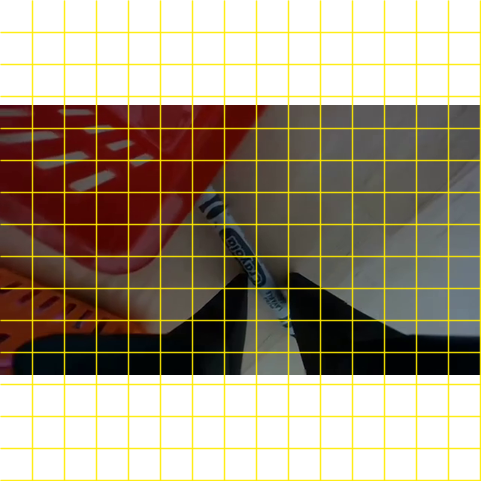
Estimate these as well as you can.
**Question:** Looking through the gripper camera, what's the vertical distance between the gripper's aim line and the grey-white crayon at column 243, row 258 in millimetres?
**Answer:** 13 mm up

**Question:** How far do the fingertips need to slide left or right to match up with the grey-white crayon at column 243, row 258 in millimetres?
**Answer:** 10 mm to the left

